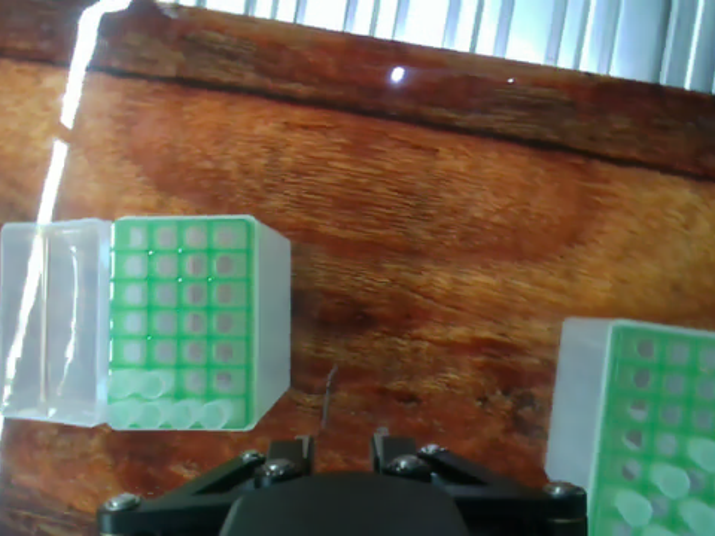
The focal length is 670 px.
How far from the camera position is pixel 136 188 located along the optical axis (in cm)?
52.2

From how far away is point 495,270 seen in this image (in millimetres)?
496

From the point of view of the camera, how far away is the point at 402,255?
50.1 cm

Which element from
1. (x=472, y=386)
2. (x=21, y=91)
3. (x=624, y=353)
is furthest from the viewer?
(x=21, y=91)

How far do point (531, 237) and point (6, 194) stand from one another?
403 mm

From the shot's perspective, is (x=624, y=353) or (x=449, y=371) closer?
(x=624, y=353)

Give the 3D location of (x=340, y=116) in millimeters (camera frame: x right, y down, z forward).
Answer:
(-13, -116, 516)

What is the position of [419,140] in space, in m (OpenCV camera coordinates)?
(0.047, -0.096, 0.505)

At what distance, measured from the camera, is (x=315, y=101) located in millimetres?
520

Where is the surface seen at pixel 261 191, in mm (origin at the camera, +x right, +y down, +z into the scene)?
(-74, -59, 517)

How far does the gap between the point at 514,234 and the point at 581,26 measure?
174 millimetres

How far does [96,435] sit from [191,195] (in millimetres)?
197

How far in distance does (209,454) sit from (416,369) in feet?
0.561

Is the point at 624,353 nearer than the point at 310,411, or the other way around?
the point at 624,353

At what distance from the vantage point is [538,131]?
1.643 ft

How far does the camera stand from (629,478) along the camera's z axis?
37.2 centimetres

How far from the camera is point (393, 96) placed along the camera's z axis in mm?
511

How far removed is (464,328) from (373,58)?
0.716ft

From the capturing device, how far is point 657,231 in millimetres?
493

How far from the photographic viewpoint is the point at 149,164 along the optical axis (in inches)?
20.58

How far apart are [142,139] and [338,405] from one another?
25.5cm

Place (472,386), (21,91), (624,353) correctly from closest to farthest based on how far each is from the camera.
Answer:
(624,353) < (472,386) < (21,91)

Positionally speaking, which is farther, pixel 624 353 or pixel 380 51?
pixel 380 51
